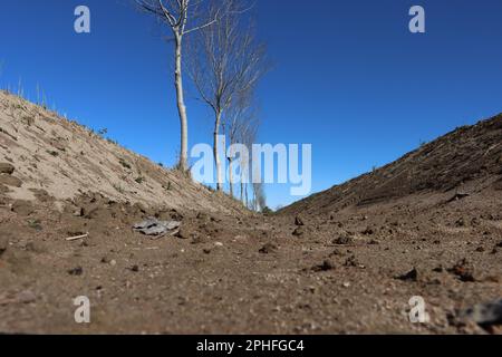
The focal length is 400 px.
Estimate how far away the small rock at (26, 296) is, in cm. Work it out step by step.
Edge pixels: (17, 297), (36, 297)
True size: about 13.6 cm
Size in pixels = 36 - 17 = 19 px
Depth = focal length * true size / size in pixels = 400 * 13.6 / 19 = 286.3 cm
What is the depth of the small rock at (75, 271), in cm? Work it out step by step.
Edge pixels: (68, 273), (83, 269)
True size: about 13.7 cm
Size in pixels = sqrt((83 - 68)^2 + (273 - 269)^2) = 16 px
Depth = focal length * true size / size in pixels = 400 * 13.7 / 16 = 342.5 cm
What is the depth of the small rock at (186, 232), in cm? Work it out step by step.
Edge pixels: (174, 234), (195, 234)
True size: about 29.4 cm
Size in pixels = 195 - 174 = 21 px
Depth = focal length * true size / size in pixels = 400 * 29.4 / 21 = 560.0 cm
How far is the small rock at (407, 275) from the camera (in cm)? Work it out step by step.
Edge pixels: (397, 278), (416, 268)
True size: about 19.4 cm
Size in pixels = sqrt((416 - 397)^2 + (278 - 268)^2) = 21 px
Depth = focal length * true size / size in pixels = 400 * 19.4 / 21 = 369.5 cm
